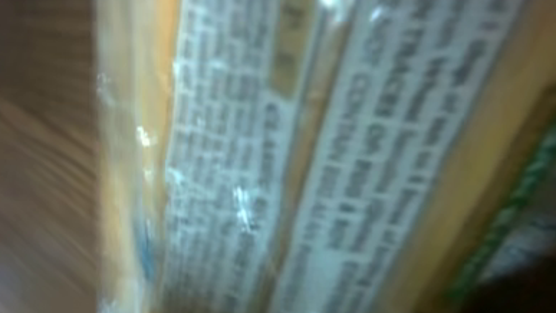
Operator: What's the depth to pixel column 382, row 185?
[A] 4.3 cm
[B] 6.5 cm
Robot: [B] 6.5 cm
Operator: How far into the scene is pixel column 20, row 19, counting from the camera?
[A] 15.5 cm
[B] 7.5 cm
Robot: [A] 15.5 cm
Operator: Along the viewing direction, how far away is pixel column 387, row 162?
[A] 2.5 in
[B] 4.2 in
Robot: [A] 2.5 in
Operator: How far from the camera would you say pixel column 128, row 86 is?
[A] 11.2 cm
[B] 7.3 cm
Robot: [A] 11.2 cm
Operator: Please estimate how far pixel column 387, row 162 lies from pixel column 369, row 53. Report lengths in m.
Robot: 0.015 m.
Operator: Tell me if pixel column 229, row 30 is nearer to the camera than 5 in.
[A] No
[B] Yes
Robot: [B] Yes
